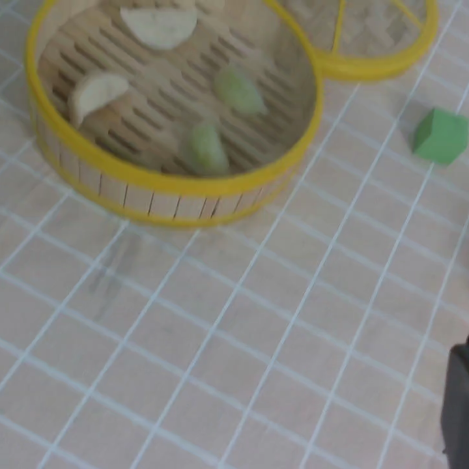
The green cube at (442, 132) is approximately 4.7 centimeters in width.
